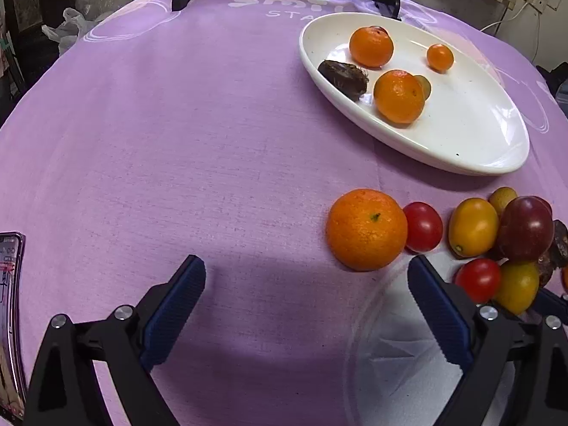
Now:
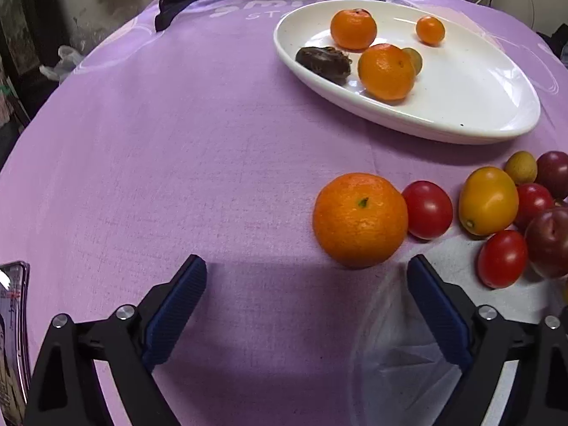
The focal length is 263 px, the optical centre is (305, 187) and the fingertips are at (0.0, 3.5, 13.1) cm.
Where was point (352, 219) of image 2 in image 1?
[365, 230]
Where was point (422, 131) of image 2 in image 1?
[423, 157]
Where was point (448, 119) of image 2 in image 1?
[446, 148]
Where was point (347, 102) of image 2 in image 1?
[361, 120]
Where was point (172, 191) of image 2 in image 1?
[189, 180]
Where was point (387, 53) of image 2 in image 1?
[404, 81]
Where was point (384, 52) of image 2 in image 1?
[401, 79]
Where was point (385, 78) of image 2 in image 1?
[398, 104]
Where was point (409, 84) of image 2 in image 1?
[418, 112]
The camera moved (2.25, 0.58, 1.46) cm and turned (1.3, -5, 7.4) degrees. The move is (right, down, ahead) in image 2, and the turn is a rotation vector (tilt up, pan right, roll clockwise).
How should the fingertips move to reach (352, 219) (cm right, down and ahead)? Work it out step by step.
In image 1: (365, 230)
Lens distortion: small
Corrected for the turn = (365, 230) rotated by (-1.3, 5, -7.4) degrees = (396, 227)
Shift in x = 396 - 352 = 44 px
Pixels from centre = 396 - 305 = 91 px
Depth = (focal length * move right - pixels from centre * move ahead) / shift = (263 * 2.25 - 91 * 1.46) / 44 = (591.75 - 132.86) / 44 = 458.89 / 44 = 10.4 cm
Right of the camera = (x - centre x) * depth / focal length = (352 - 305) * 10.4 / 263 = 1.9 cm
Down from the camera = (y - centre y) * depth / focal length = (219 - 187) * 10.4 / 263 = 1.3 cm
From the fingertips = (right, down, depth) - fingertips = (1.9, 1.3, 10.4) - (0.0, 3.5, 13.1) = (1.9, -2.2, -2.7) cm
Between the fingers? no
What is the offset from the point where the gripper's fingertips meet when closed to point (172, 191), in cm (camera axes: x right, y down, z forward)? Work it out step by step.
In image 1: (189, 180)
Lens distortion: too large to triangulate
Estimated depth: about 14.7 cm
Right of the camera: about -8.2 cm
Down from the camera: about 0.2 cm
From the fingertips = (right, down, depth) - fingertips = (-8.2, 0.2, 14.7) - (0.0, 3.5, 13.1) = (-8.2, -3.3, 1.6) cm
Between the fingers? no
